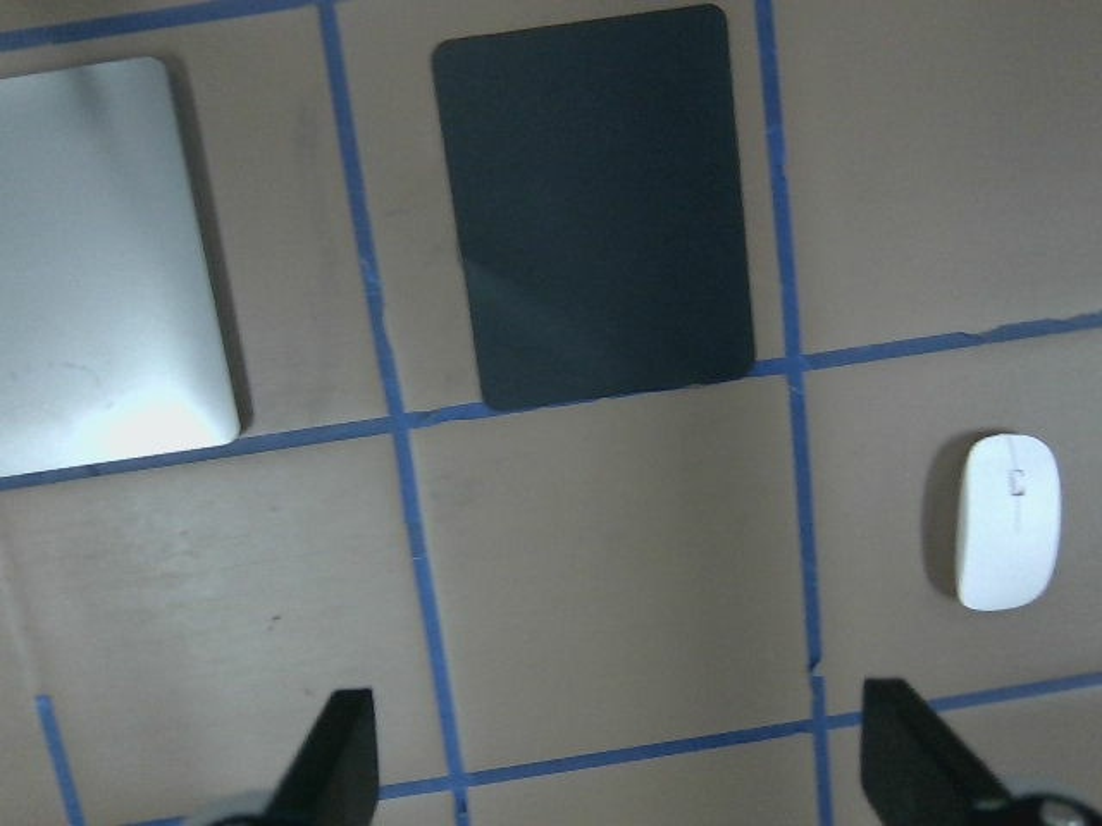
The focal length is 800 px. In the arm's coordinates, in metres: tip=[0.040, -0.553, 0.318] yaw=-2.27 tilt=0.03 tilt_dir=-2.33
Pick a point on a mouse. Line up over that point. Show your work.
Mouse: pixel (1008, 517)
Spot straight below the gripper: (557, 448)
Error right in the picture ≈ 0.273 m
Error up in the picture ≈ -0.047 m
Picture right, in the arm's axes = (cos(yaw), sin(yaw)) = (cos(-2.27), sin(-2.27)) = (-0.644, -0.765)
Picture up, in the arm's axes = (-sin(yaw), cos(yaw)) = (0.765, -0.644)
Move = error right * picture right + error up * picture up = 0.273 * (-0.644, -0.765) + (-0.047) * (0.765, -0.644) = (-0.212, -0.179) m
Target = tip + move = (0.040, -0.553) + (-0.212, -0.179) = (-0.172, -0.732) m
Length of the move = sqrt((-0.212)^2 + (-0.179)^2) = 0.277 m
Lined up already (within 0.02 m)? 0.277 >= 0.02, so no
